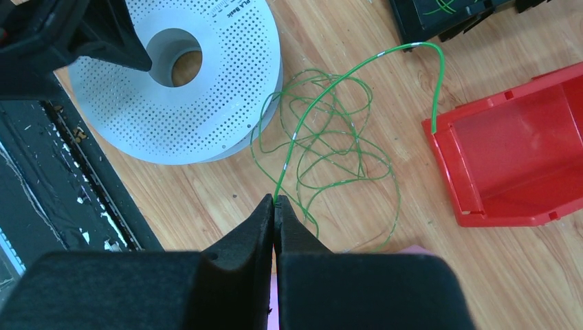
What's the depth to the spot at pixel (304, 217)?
34.0 centimetres or so.

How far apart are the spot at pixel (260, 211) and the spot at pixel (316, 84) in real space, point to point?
Looks like 24.8 centimetres.

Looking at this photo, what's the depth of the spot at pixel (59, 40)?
Looks like 14.1 centimetres.

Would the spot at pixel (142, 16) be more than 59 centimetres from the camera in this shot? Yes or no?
No.

